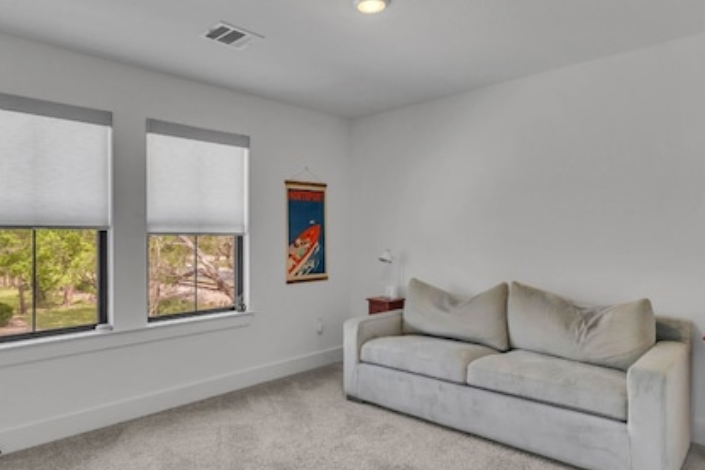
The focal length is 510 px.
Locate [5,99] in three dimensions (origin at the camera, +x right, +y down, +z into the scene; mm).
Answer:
(-2086, -815, 2985)

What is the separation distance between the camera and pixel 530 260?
13.1 ft

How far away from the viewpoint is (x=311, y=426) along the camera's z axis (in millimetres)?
3409

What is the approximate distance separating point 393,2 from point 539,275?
232 centimetres

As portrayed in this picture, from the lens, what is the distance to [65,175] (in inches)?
128

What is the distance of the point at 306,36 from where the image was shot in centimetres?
317

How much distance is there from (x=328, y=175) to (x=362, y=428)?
8.45ft

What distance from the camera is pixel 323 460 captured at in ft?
9.52

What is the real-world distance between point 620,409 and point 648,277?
1.14 metres

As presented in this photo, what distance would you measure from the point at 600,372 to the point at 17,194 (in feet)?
12.0

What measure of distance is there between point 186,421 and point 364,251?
2.42 meters

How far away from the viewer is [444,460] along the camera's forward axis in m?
2.93

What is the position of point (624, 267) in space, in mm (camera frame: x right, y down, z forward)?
(1864, 225, 3558)

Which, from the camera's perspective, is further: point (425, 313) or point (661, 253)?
point (425, 313)

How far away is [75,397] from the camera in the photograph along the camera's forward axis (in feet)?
10.7

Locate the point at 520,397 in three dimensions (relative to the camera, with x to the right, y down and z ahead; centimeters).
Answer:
(100, 98, 306)

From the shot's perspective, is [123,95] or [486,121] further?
[486,121]

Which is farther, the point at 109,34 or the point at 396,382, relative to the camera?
the point at 396,382

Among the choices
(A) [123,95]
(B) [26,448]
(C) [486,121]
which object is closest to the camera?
(B) [26,448]

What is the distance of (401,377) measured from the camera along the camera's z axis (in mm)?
3616

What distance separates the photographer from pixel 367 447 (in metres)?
3.10

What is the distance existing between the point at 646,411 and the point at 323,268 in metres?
3.09

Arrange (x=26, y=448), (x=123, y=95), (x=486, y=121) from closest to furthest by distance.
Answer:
(x=26, y=448) < (x=123, y=95) < (x=486, y=121)
